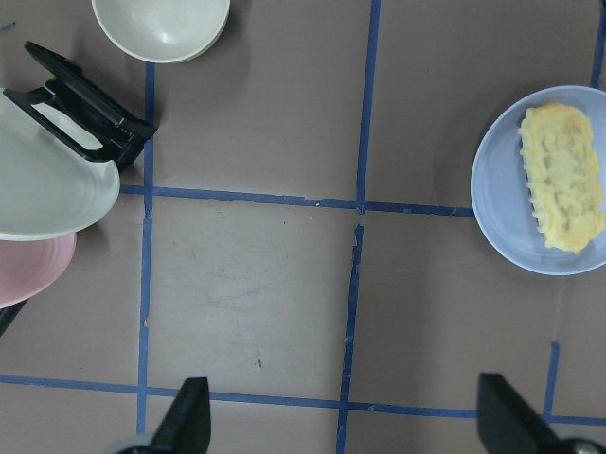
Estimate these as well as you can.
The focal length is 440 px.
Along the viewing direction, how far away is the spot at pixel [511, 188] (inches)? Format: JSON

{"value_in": 19.1}

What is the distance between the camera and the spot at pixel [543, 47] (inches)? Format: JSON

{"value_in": 18.5}

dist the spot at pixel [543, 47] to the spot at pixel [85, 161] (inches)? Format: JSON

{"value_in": 19.9}

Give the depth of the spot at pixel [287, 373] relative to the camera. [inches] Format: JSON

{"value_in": 20.4}

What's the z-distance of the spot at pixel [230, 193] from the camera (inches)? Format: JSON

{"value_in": 19.5}

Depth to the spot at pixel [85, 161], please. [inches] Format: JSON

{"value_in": 18.4}

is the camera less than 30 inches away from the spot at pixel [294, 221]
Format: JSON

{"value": true}

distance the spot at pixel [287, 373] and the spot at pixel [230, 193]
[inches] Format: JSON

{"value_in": 8.7}

